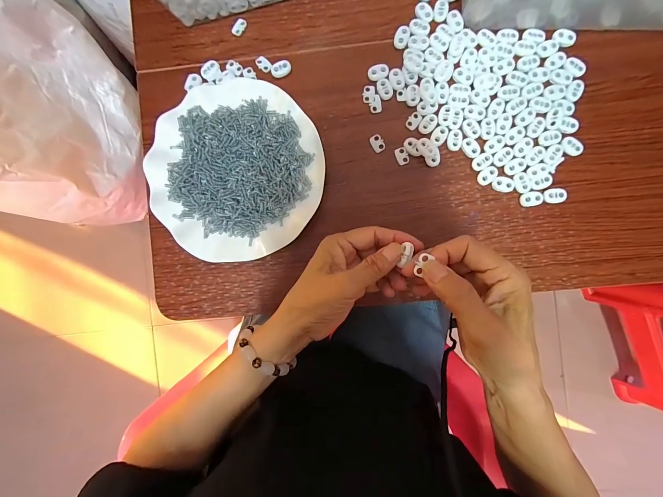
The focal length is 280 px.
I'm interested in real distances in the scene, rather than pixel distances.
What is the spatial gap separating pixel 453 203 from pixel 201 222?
0.902 ft

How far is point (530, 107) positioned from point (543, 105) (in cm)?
1.3

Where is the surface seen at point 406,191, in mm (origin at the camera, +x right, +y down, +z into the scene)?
(83, -64, 314)

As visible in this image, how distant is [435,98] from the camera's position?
304 mm

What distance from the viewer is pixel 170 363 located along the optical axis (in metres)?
0.858

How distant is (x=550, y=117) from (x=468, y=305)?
0.246 meters

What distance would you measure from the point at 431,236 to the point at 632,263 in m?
0.209

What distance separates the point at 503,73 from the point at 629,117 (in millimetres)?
139

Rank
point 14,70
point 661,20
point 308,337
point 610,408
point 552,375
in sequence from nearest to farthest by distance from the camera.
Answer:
point 308,337 → point 661,20 → point 14,70 → point 552,375 → point 610,408

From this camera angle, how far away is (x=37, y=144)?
0.464 m

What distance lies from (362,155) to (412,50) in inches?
4.87

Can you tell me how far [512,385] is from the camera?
0.208 metres

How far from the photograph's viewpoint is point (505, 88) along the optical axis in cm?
30.0

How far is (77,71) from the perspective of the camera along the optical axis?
0.522 metres

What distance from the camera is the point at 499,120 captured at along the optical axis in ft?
0.988

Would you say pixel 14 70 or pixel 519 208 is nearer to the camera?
pixel 519 208

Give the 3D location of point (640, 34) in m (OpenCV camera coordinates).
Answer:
(0.321, -0.223, 0.294)

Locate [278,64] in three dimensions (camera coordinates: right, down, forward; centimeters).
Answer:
(-6.0, -20.6, 31.4)

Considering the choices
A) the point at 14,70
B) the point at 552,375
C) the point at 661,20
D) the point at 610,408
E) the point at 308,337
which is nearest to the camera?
the point at 308,337

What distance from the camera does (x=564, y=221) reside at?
1.002 ft

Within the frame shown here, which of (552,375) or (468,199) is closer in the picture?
(468,199)

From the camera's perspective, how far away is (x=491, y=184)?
304mm

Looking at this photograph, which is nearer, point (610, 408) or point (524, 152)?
point (524, 152)
